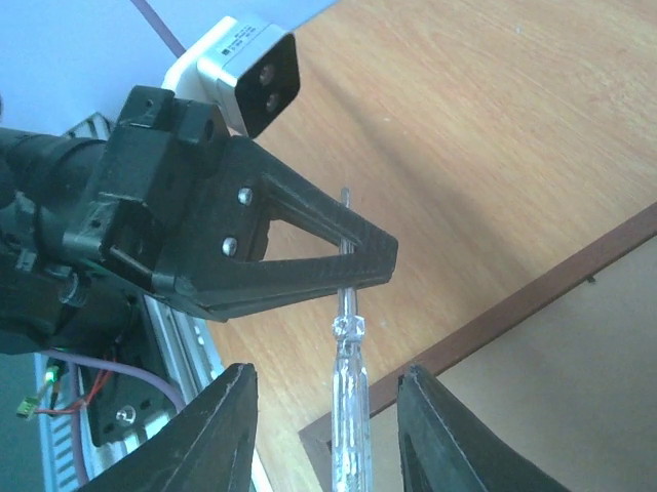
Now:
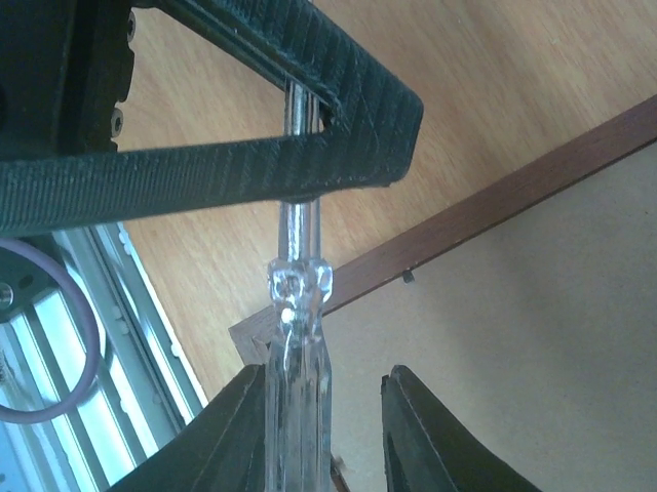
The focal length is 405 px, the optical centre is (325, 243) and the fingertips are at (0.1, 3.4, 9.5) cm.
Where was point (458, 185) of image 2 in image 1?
[454, 321]
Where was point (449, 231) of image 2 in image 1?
[451, 350]
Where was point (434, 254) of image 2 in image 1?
[442, 368]
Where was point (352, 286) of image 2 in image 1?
[385, 395]
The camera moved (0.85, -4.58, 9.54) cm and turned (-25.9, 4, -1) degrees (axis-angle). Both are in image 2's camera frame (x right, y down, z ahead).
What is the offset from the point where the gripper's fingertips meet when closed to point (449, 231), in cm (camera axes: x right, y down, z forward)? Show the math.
Same point in image 1: (451, 350)
Lens distortion: small
Corrected for the turn = (451, 350) rotated by (25.9, -4, 1) degrees = (418, 165)
Shift in y = 165 - 231 = -66 px
Pixels from centre = 165 - 243 = -78 px
Depth = (focal length × move down - pixels from centre × move ahead) / shift = (405 × (-4.58) - (-78) × 9.54) / (-66) = (-1854.9 - (-744.12)) / (-66) = -1110.78 / (-66) = 16.8 cm
Right of the camera = (x - centre x) × depth / focal length = (449 - 325) × 16.8 / 405 = 5.1 cm
Down from the camera = (y - centre y) × depth / focal length = (231 - 243) × 16.8 / 405 = -0.5 cm
From the fingertips = (right, down, depth) - fingertips = (5.1, -0.5, 16.8) - (0.1, 3.4, 9.5) = (5.0, -3.9, 7.3) cm
Is that point where the fingertips would close? no
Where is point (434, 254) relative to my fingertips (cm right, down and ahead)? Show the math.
Same point in image 1: (442, 368)
Lens distortion: small
Corrected for the turn = (442, 368) rotated by (25.9, -4, 1) degrees = (408, 182)
Shift in y = 182 - 254 = -72 px
Pixels from centre = 182 - 243 = -61 px
Depth = (focal length × move down - pixels from centre × move ahead) / shift = (405 × (-4.58) - (-61) × 9.54) / (-72) = (-1854.9 - (-581.94)) / (-72) = -1272.96 / (-72) = 17.7 cm
Right of the camera = (x - centre x) × depth / focal length = (434 - 325) × 17.7 / 405 = 4.8 cm
Down from the camera = (y - centre y) × depth / focal length = (254 - 243) × 17.7 / 405 = 0.5 cm
From the fingertips = (right, down, depth) - fingertips = (4.8, 0.5, 17.7) - (0.1, 3.4, 9.5) = (4.7, -2.9, 8.2) cm
Is that point where the fingertips would close? no
